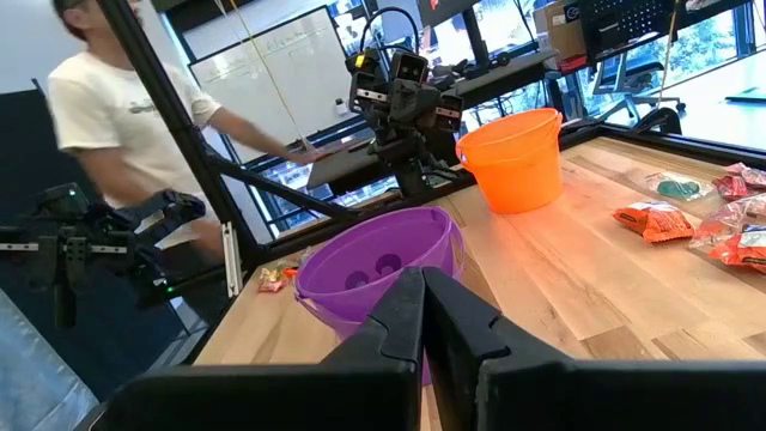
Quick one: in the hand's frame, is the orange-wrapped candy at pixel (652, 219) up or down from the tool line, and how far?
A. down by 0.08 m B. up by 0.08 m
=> A
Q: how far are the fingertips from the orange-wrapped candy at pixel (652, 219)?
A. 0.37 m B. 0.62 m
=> A
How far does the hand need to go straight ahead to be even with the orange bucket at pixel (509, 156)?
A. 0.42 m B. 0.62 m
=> A
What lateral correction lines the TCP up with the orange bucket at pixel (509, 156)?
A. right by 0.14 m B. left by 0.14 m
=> A
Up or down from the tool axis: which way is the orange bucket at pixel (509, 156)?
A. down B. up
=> A
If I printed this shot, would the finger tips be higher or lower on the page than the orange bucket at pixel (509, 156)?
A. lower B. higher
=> A
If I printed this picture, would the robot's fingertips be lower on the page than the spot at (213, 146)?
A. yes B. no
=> A
